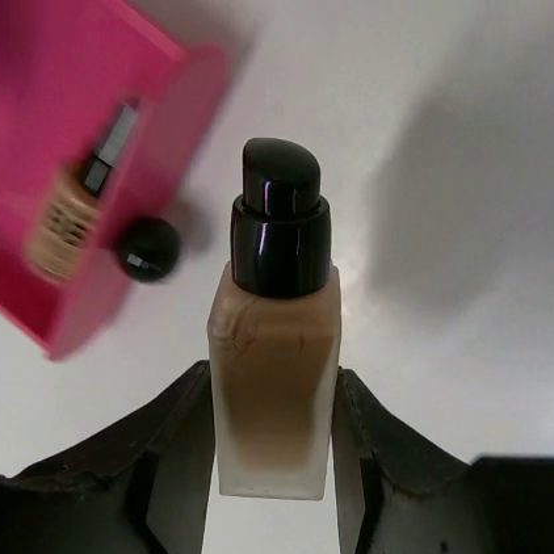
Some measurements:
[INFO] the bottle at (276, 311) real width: 1.2 inches
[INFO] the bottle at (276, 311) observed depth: 4.7 inches
